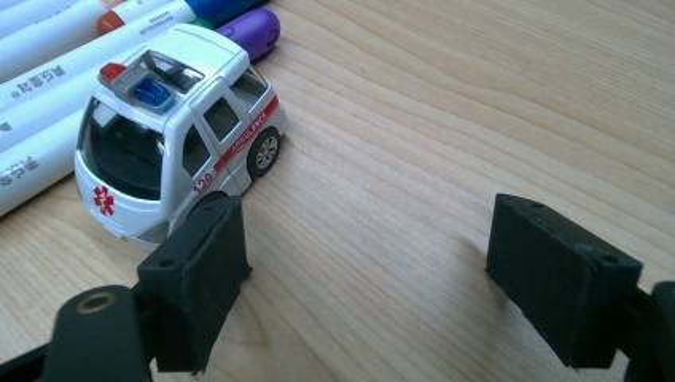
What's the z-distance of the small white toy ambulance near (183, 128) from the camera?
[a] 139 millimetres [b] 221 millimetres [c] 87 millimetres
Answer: c
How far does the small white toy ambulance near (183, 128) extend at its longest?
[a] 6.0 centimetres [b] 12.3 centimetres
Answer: a
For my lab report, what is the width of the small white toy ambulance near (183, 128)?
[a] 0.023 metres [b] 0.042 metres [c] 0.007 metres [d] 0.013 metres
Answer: b
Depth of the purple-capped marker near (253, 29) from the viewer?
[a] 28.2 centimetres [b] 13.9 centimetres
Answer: b
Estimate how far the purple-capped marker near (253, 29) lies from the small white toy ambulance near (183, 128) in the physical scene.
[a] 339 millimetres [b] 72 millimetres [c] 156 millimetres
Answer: b
